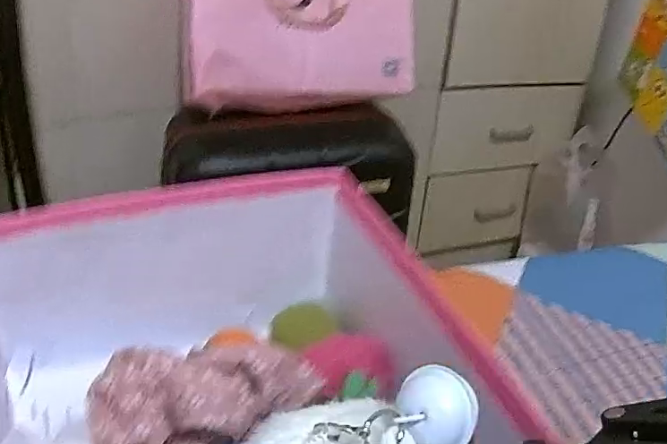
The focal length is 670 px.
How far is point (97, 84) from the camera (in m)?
0.92
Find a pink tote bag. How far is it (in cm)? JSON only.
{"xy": [299, 4], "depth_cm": 85.2}
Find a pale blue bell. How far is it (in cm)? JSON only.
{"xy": [438, 403], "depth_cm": 14.9}
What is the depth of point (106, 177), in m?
1.02
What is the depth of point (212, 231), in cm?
34.4
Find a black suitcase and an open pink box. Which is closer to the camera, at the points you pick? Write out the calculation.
Black suitcase: at (286, 148), depth ~ 89.2 cm
Open pink box: at (151, 201), depth ~ 31.8 cm
Compare the depths: 31.8 < 89.2
Closer: open pink box
